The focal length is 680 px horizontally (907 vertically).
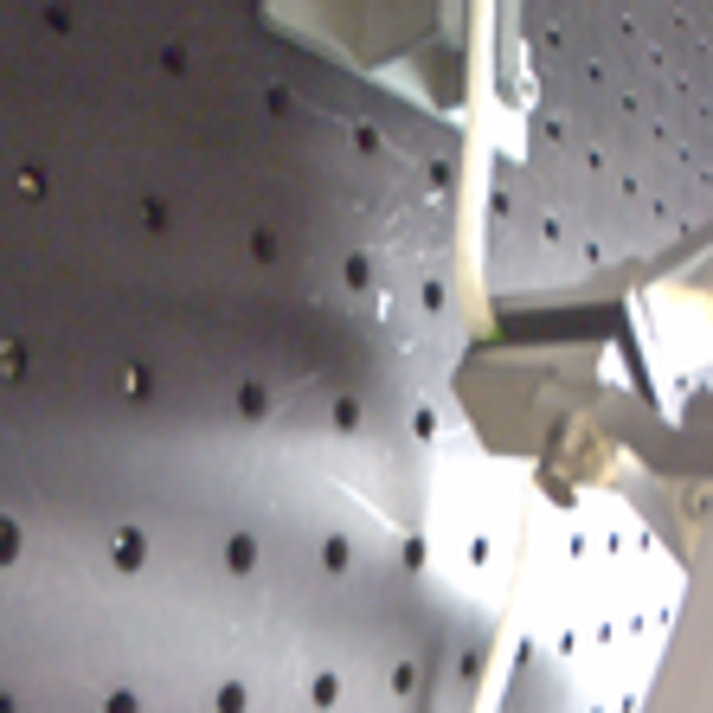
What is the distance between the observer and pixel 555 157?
20.2cm

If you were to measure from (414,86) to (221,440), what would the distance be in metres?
0.080

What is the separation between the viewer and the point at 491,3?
0.142 m

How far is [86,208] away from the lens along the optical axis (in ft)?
0.381

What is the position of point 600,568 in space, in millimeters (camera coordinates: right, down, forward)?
(84, 54, 217)

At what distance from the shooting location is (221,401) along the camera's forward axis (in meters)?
0.133

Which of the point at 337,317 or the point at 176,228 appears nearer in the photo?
the point at 176,228

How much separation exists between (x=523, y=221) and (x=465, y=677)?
99 millimetres

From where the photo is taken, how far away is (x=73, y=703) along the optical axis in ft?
0.367

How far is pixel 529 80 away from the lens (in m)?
0.183

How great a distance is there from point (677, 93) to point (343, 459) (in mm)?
204

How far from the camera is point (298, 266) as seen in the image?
144 millimetres

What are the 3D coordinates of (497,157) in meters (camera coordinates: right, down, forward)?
(0.040, -0.042, 0.185)

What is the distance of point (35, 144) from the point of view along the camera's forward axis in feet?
0.361

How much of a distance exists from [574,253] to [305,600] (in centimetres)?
12.1

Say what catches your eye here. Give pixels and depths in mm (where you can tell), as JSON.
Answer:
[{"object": "cable", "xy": [478, 183]}, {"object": "grey clip", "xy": [407, 35], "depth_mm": 138}]

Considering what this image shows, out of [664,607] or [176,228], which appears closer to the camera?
[176,228]

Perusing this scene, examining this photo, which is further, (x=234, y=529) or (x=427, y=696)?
(x=427, y=696)
